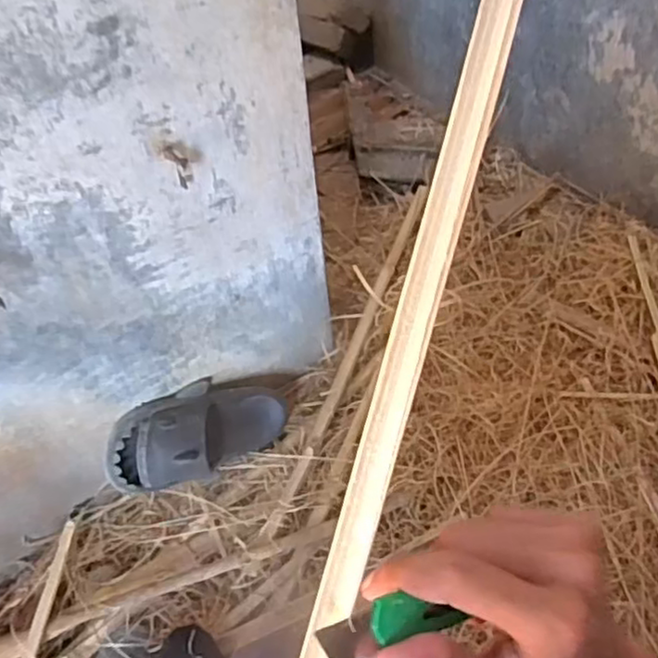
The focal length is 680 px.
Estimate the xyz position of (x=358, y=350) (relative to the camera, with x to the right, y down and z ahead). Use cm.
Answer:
(5.7, 4.9, 118.9)

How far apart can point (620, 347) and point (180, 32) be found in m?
0.822

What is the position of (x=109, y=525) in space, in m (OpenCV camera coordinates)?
(-0.332, 0.311, 1.052)

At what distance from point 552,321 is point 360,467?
991 mm

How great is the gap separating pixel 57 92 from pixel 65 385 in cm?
37.5

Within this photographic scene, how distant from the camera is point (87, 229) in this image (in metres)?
0.777

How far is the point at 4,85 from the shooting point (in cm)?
64.7

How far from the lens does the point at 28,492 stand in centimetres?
97.5

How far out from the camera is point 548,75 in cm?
143.2

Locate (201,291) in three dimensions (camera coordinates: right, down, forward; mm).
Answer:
(-165, -41, 935)

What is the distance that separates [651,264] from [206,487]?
0.861 m

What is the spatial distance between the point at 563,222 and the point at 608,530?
65.0 centimetres

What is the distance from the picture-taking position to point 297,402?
3.784 feet

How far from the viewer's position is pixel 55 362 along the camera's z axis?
33.96 inches

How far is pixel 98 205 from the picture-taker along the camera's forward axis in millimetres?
770

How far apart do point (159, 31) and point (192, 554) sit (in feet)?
2.262

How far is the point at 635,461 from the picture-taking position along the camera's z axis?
991 millimetres

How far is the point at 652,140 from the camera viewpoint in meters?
1.267
